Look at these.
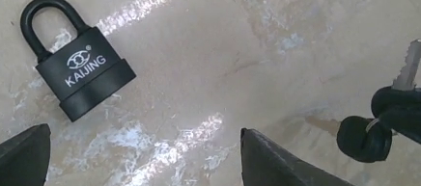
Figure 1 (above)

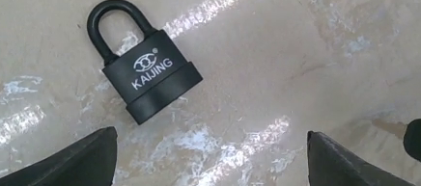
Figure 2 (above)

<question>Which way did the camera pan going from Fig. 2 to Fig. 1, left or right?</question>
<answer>right</answer>
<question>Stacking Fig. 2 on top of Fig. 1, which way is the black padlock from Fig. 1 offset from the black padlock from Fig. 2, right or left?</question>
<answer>left</answer>
